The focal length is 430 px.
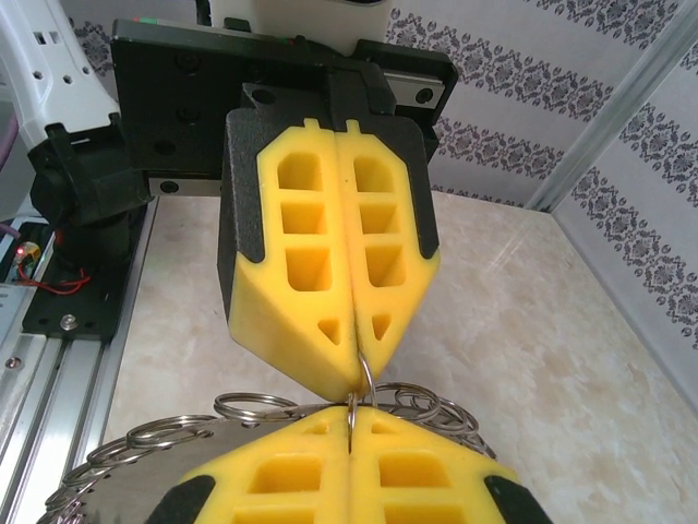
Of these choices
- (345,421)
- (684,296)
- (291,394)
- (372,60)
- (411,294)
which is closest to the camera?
(345,421)

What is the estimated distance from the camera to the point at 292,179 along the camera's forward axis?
107 millimetres

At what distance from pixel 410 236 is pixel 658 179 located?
2.591ft

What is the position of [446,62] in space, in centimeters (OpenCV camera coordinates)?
(3.2, -6.7, 14.0)

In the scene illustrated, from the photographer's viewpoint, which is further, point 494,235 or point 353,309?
point 494,235

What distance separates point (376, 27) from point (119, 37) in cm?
7.2

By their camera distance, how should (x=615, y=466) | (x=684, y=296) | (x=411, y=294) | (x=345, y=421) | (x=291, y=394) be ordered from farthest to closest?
(x=684, y=296)
(x=615, y=466)
(x=291, y=394)
(x=411, y=294)
(x=345, y=421)

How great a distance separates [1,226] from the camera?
1.355 feet

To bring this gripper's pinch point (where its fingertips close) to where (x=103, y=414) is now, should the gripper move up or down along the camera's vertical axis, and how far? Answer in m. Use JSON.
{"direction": "down", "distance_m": 0.081}

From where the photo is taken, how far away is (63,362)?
35.4 centimetres

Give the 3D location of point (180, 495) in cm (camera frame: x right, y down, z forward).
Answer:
(-2.4, 3.2, 6.0)

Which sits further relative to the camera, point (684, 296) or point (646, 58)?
point (646, 58)

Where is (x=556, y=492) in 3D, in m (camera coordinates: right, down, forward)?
(0.206, 0.225, 0.422)

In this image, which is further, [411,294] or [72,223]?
[72,223]

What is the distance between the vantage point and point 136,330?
0.394 meters

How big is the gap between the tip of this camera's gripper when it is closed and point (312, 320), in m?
0.025

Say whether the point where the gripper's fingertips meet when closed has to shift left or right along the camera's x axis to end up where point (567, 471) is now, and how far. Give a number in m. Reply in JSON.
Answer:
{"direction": "right", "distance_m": 0.228}

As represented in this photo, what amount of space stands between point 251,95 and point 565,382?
1.819 feet

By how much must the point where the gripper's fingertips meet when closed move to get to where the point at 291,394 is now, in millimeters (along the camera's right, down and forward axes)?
(-54, 84, 308)

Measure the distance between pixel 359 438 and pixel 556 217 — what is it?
3.057 ft

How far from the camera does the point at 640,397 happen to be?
562 millimetres

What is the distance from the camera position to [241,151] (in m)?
0.097

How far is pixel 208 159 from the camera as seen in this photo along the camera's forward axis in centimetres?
13.3

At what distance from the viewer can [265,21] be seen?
0.120m

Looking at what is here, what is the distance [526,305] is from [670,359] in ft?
0.827

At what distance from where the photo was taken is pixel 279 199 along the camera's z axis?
0.318ft
